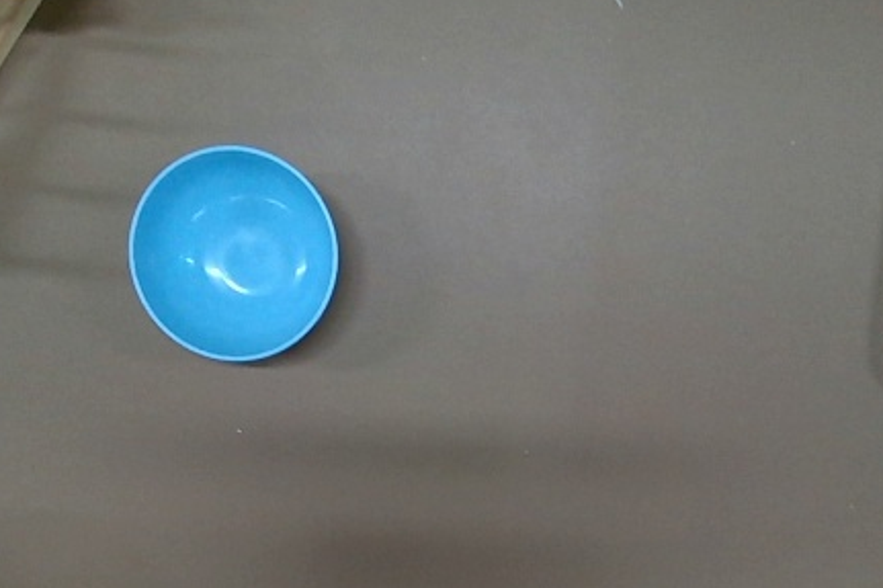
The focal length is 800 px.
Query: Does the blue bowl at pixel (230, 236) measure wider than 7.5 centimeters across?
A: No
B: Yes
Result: B
